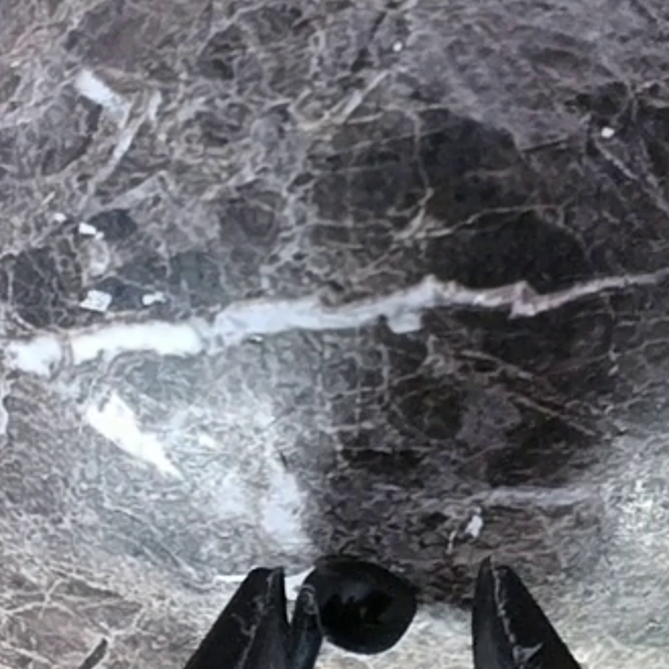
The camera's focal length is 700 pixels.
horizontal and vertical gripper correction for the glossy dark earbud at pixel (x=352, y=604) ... left 0.4 cm, then down 1.3 cm
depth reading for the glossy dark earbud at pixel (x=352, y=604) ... 10.6 cm
